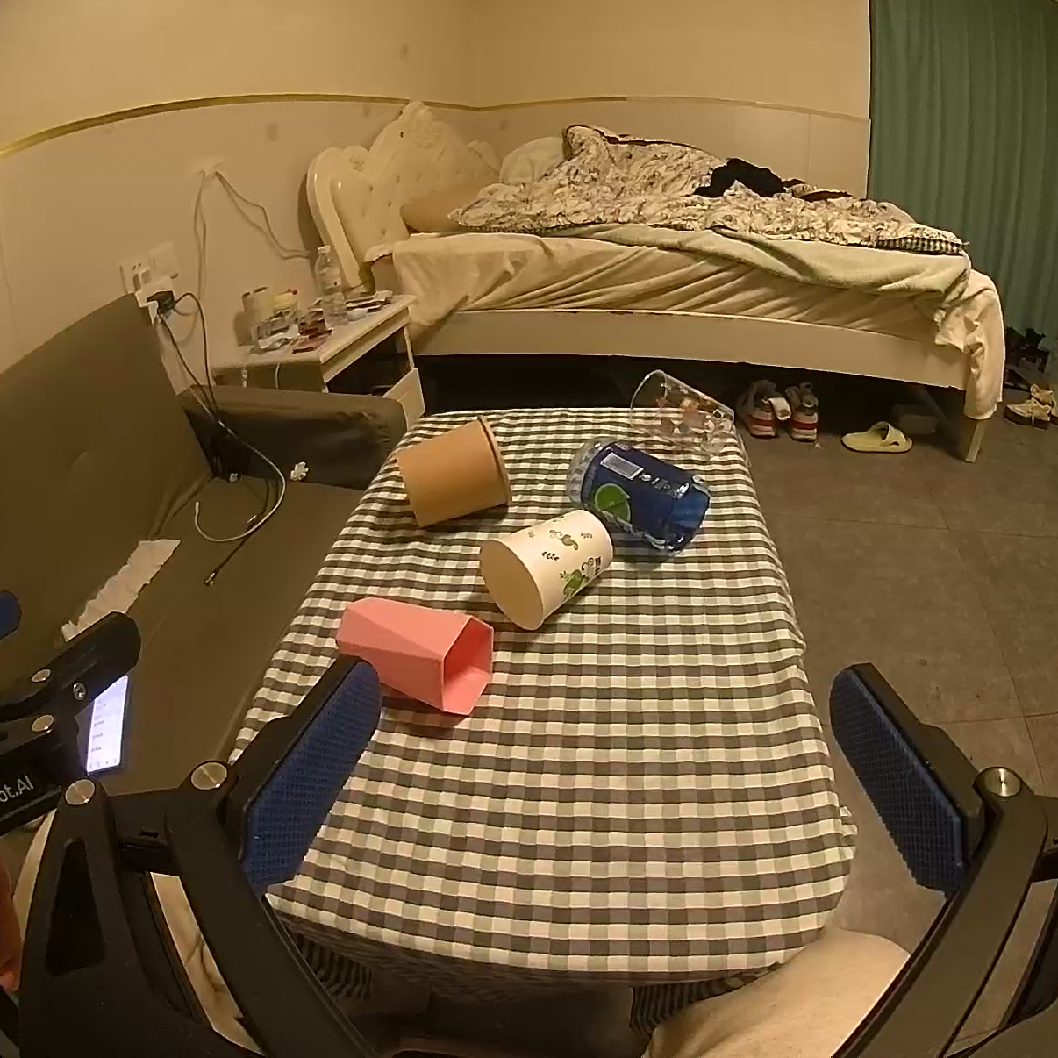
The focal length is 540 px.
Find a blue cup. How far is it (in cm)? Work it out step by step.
Pixel: (644, 493)
Endpoints: (570, 472), (699, 528)
Size in pixels = sqrt((699 - 570)**2 + (528 - 472)**2) = 141 px
True size ~ 11.9 cm
Depth = focal length * true size / size in pixels = 540 * 11.9 / 141 = 45.6 cm
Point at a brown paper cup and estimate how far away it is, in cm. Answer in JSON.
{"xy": [455, 471], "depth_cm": 44.9}
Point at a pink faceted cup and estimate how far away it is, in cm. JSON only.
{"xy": [420, 642], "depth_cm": 30.5}
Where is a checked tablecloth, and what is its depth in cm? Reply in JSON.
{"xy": [609, 761], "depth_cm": 30.2}
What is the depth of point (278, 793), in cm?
6.4
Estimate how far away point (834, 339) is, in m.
1.372
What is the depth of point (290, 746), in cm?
7.2
